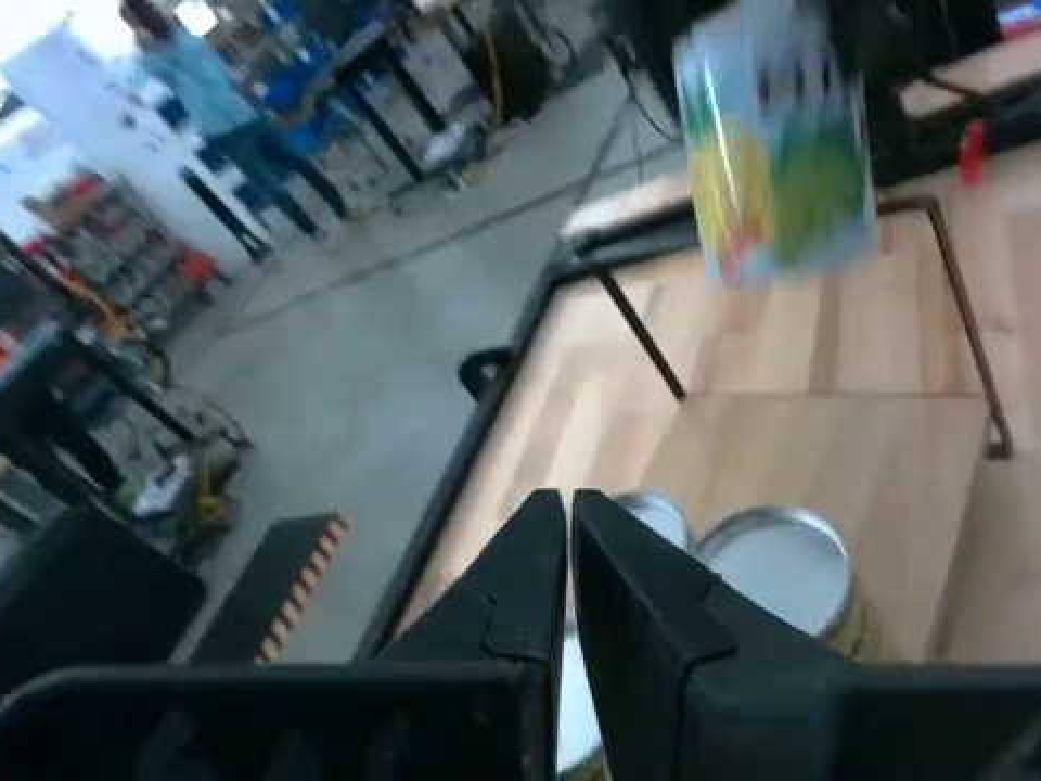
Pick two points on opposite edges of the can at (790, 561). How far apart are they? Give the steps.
True span ≈ 6.6 cm
Endpoints: (726, 519), (867, 613)
Apparent span = √((867 - 726)² + (613 - 519)²) = 169 px
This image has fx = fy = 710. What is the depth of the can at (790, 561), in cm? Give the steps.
Distance from the camera = focal length · true span / apparent span = 710 · 6.6 / 169 = 27.7 cm
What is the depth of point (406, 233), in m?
4.467
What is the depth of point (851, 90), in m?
0.234
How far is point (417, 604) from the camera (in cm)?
60.9
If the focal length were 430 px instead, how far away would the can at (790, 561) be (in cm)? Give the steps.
Distance from the camera = focal length · true span / apparent span = 430 · 6.6 / 169 = 16.8 cm
